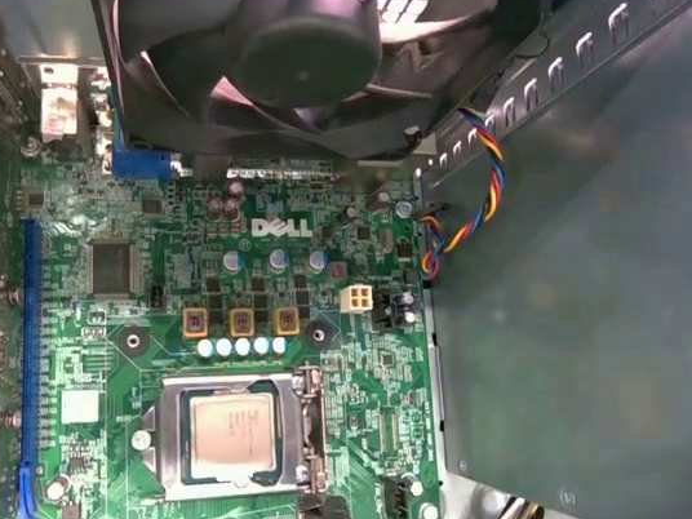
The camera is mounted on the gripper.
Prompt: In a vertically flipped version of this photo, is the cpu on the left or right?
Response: Left.

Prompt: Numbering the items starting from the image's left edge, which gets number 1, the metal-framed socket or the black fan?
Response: The metal-framed socket.

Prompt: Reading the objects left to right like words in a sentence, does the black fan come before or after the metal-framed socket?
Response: After.

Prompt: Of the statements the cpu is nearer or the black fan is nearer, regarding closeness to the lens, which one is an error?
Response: The cpu is nearer.

